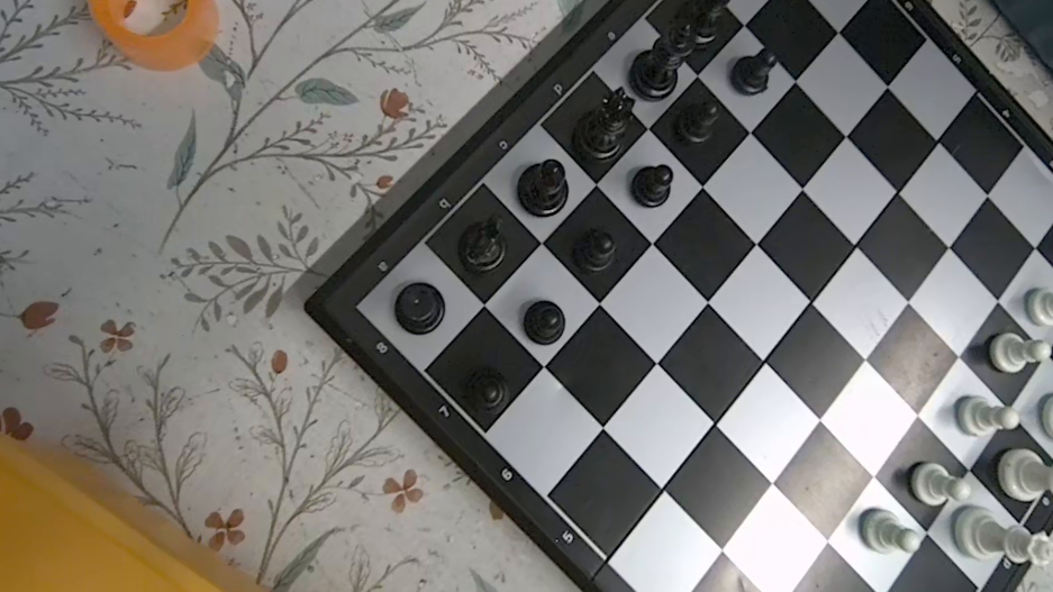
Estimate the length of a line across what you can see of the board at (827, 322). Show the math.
Actual size ≈ 27.7 cm
Endpoints: (572, 575), (1029, 123)
Size in the image = √((1029 − 572)² + (575 − 123)²) = 643 px
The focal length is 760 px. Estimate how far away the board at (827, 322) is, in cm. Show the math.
Depth = focal length × actual size ÷ size in the image = 760 × 27.7 ÷ 643 = 32.7 cm
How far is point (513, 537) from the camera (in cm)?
29.3
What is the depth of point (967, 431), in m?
0.320
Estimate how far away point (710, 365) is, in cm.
30.3
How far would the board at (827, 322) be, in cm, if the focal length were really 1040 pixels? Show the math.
Depth = focal length × actual size ÷ size in the image = 1040 × 27.7 ÷ 643 = 44.8 cm
